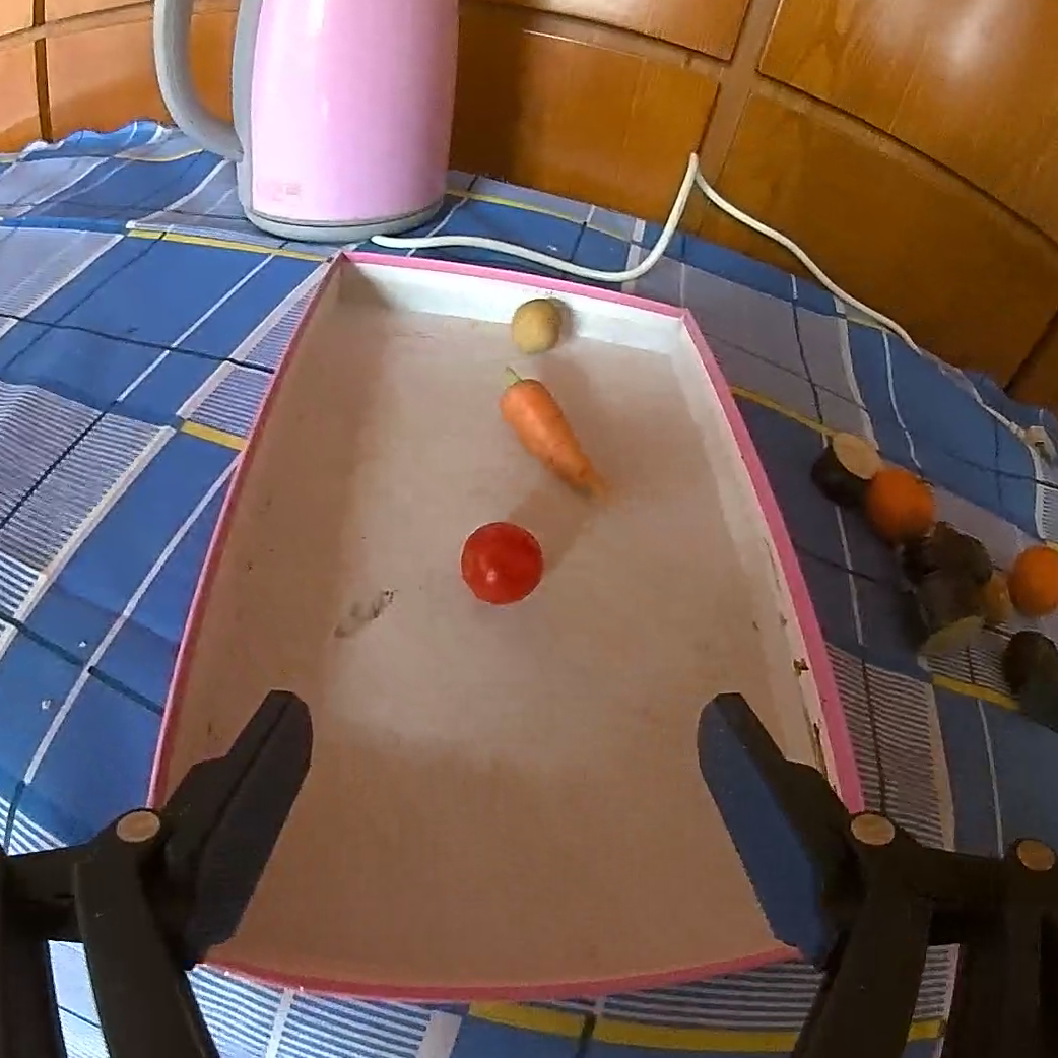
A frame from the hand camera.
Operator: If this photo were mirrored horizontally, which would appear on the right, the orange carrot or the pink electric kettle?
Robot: the pink electric kettle
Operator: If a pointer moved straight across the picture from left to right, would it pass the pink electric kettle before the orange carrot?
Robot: yes
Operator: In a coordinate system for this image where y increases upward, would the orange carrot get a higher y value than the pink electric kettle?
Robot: no
